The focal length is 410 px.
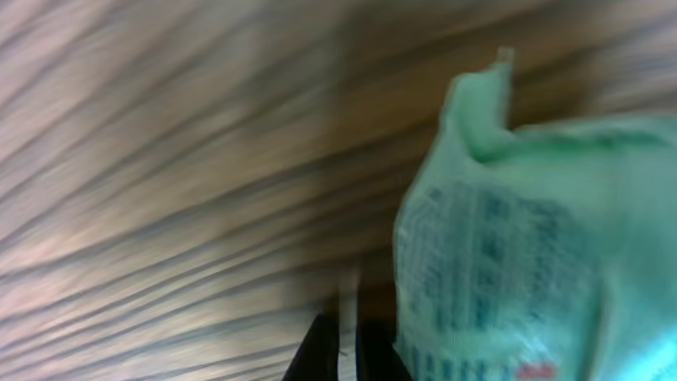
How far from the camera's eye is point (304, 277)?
3.67 inches

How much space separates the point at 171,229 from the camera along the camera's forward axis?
0.312ft

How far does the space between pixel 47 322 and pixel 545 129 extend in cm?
13.3

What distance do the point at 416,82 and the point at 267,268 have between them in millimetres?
53

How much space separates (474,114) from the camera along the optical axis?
7.2 cm

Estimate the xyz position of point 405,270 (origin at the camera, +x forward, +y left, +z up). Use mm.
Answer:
(85, -14, -17)

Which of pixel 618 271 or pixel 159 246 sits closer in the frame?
pixel 618 271

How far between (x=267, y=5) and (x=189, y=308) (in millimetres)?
73

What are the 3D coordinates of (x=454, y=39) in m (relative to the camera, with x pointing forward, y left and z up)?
(0.069, -0.020, 0.026)

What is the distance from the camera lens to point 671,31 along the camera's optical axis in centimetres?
6.3

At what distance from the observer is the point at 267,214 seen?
3.50 inches

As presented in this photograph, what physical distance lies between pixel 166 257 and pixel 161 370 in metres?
0.04

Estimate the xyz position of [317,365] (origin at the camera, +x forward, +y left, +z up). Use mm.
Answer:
(68, 3, -29)

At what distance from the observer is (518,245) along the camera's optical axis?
7.6cm

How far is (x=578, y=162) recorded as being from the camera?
0.07 m

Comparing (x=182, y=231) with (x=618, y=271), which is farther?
(x=182, y=231)

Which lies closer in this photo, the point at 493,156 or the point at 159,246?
the point at 493,156

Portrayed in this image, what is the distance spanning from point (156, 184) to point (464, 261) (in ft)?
0.22

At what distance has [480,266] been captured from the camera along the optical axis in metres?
0.08

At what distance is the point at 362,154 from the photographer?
0.08m

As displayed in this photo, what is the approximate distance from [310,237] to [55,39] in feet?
0.21
